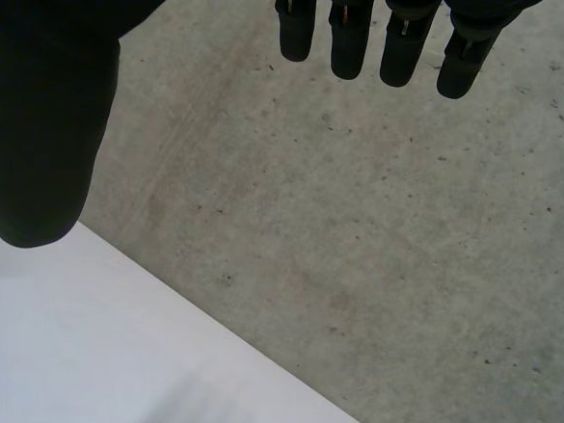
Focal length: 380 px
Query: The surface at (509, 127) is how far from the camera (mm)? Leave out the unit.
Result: 599
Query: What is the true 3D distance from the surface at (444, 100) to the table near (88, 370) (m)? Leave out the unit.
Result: 0.619
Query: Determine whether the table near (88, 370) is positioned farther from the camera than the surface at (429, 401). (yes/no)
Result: No
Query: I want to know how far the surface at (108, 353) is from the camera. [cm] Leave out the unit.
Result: 43.2
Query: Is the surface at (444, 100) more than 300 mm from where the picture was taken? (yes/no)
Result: Yes
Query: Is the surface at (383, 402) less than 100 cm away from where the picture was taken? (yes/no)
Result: Yes
